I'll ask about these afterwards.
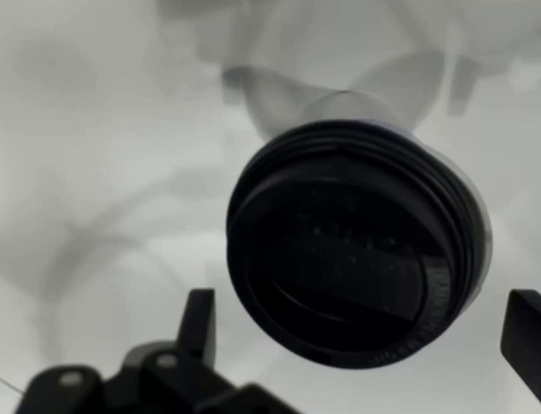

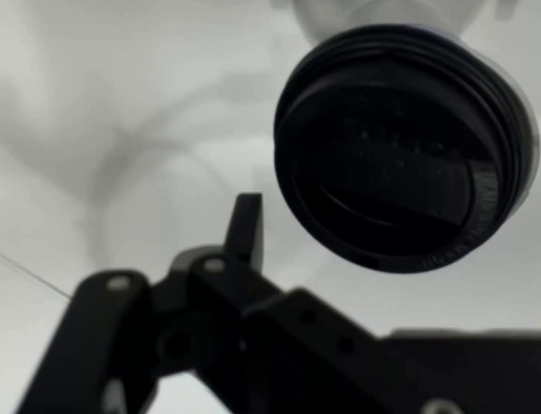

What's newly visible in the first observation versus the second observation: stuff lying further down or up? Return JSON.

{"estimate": "up"}

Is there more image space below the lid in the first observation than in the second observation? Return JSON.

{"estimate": "no"}

